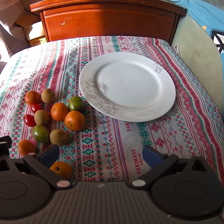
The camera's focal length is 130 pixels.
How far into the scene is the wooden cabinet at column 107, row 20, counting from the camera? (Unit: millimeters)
328 mm.

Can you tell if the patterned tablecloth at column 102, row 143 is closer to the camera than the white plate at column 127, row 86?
Yes.

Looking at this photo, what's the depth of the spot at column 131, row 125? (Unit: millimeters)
213 mm.

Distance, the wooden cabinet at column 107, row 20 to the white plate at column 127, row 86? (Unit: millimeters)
245 mm.

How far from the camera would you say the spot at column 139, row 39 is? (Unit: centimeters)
37.5 cm.

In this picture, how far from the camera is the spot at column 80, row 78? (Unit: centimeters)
24.9 cm.

